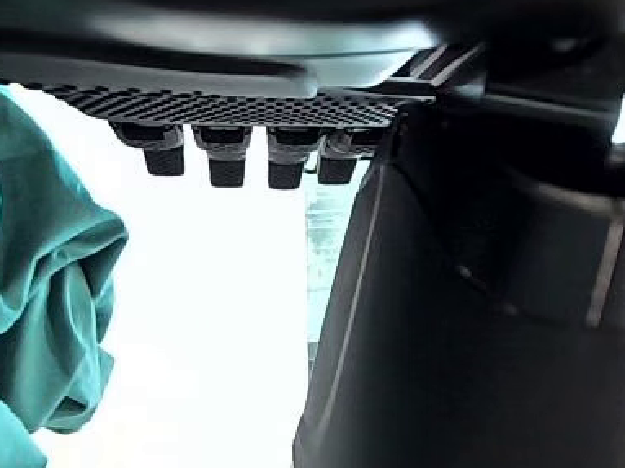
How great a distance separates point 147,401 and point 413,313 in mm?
333

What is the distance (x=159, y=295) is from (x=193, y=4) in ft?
1.150

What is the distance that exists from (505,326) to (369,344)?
0.017 metres

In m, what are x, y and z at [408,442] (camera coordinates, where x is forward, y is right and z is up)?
(0.060, 0.011, -0.025)

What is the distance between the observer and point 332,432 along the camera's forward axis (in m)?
0.070

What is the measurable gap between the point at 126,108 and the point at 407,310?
2.36 inches

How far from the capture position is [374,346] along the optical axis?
0.063 m

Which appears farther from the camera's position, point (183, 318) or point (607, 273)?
point (183, 318)

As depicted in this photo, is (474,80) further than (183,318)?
No

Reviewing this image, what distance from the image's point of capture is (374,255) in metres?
0.065

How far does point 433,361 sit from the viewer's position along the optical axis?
0.058m

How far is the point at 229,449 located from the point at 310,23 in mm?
560

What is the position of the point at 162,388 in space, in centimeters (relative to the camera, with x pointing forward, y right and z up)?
(36.9, -11.5, -11.9)

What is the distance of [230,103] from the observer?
0.271ft

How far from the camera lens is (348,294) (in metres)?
0.071

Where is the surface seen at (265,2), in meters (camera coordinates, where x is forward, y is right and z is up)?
(0.044, -0.004, 0.022)

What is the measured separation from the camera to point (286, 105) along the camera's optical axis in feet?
0.273

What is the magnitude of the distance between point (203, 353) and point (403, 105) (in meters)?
0.435

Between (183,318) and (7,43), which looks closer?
(7,43)

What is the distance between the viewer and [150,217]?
362 mm

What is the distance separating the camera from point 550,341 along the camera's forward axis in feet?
0.175
